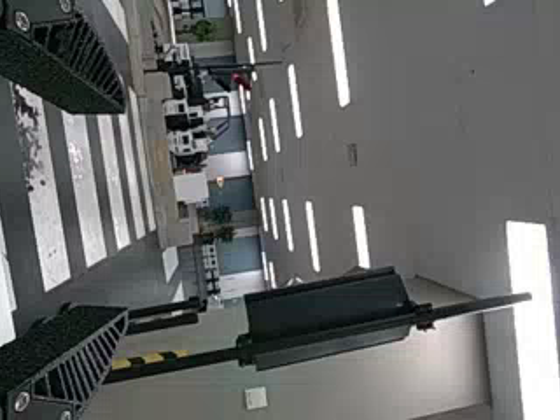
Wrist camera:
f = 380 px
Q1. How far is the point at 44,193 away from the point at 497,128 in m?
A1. 2.78

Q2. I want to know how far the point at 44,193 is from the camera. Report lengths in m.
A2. 2.41

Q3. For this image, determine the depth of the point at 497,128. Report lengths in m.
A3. 2.15

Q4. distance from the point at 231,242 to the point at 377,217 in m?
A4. 10.52

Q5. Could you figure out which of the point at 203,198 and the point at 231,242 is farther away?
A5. point at 231,242

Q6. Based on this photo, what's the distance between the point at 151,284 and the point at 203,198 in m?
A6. 4.10

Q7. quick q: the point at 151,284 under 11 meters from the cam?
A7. Yes.

